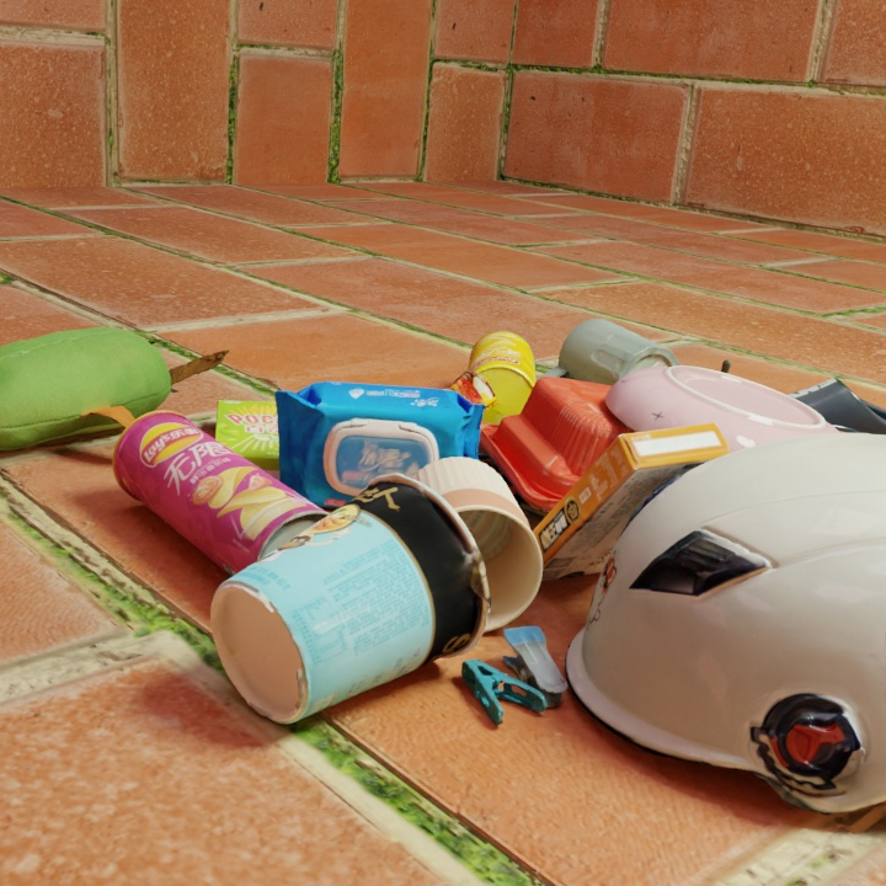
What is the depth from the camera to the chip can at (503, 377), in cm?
108.1
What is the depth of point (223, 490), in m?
0.723
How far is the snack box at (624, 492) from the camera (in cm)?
71.4
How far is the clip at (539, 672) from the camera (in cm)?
63.1
